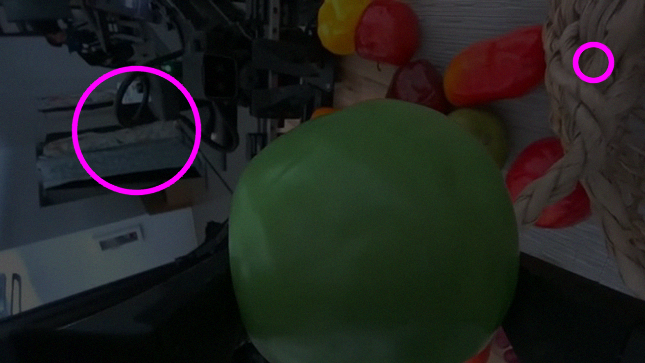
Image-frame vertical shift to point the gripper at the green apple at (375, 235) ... up
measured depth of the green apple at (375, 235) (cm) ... 7.2
